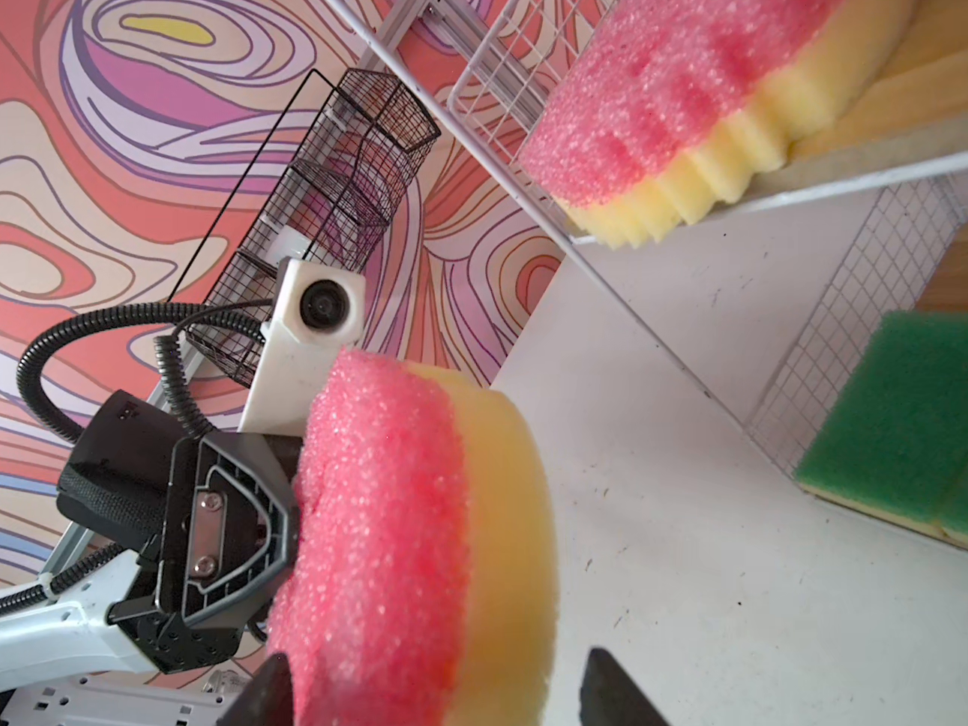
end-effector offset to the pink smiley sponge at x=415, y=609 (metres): left by 0.004, up by 0.018, back by 0.001
